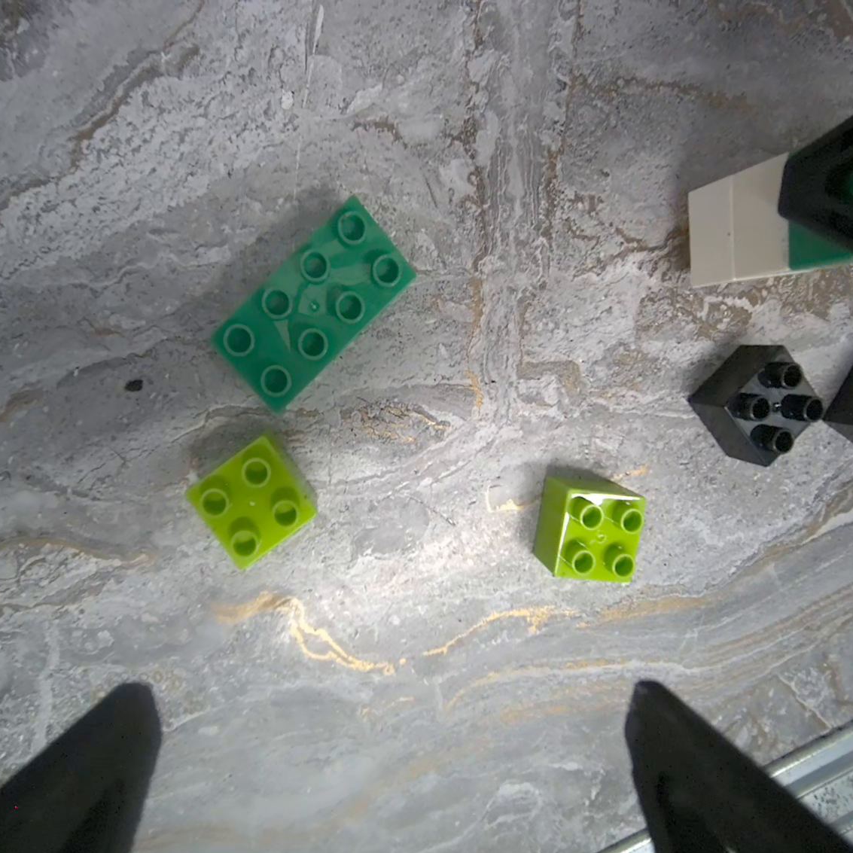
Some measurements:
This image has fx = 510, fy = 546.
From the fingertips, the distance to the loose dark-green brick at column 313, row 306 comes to 110 millimeters.
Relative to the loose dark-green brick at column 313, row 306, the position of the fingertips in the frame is lower.
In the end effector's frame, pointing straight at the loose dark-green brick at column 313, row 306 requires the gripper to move up.
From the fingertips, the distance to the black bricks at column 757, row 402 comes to 170 millimeters.
